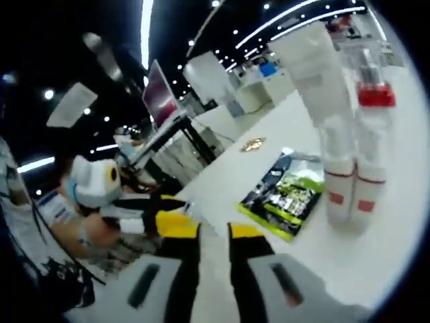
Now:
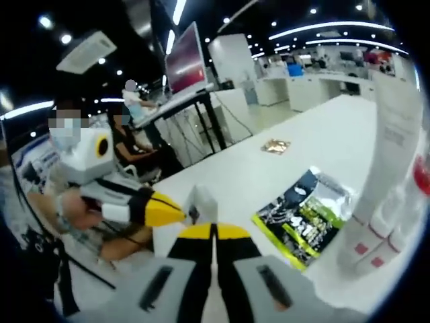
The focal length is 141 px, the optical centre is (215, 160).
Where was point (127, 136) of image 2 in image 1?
[130, 178]
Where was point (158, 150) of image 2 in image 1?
[162, 184]
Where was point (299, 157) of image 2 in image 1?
[274, 146]
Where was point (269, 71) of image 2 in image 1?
[245, 79]
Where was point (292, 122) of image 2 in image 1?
[267, 118]
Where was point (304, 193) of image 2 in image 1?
[280, 173]
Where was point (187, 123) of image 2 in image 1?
[181, 152]
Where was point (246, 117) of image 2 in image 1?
[236, 129]
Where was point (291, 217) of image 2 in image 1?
[271, 197]
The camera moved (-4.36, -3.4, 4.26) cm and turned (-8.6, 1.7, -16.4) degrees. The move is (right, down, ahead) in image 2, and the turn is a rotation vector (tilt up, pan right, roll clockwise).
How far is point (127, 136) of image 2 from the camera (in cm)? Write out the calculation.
In image 1: (130, 178)
Lens distortion: too large to triangulate
Depth by eye ≈ 133.8 cm
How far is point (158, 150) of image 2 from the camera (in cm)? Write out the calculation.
In image 1: (162, 184)
Lens distortion: small
Corrected for the turn = (162, 184) rotated by (8.6, -1.7, 16.4) degrees = (156, 146)
Disparity in y = 146 − 150 = -4 px, too small to triangulate
Depth by eye ≈ 142.8 cm
